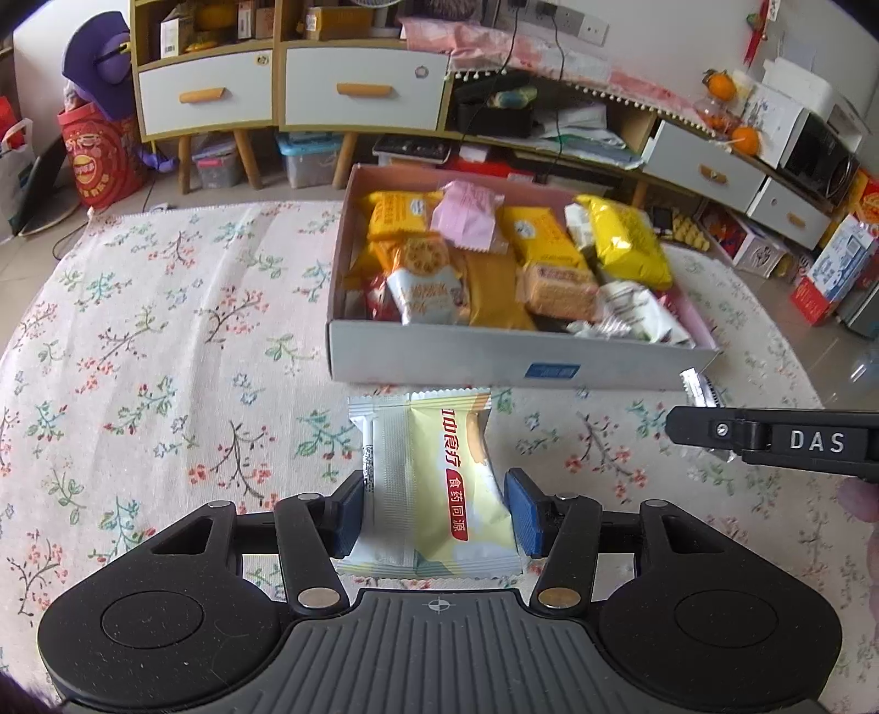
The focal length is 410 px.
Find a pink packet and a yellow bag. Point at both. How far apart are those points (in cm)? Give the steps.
Pink packet: at (462, 219), depth ≈ 24.4 cm
Yellow bag: at (627, 244), depth ≈ 23.9 cm
Offset in the image plane ≈ 10.9 cm
Depth offset = 24.4 - 23.9 = 0.5 cm
Total distance = √(offset in the image plane² + depth offset²) = √(10.9² + 0.5²) = 10.9 cm
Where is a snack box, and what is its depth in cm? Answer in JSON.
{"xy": [364, 350], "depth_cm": 20.5}
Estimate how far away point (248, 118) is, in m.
0.744
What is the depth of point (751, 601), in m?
0.048
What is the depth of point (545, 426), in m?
0.227
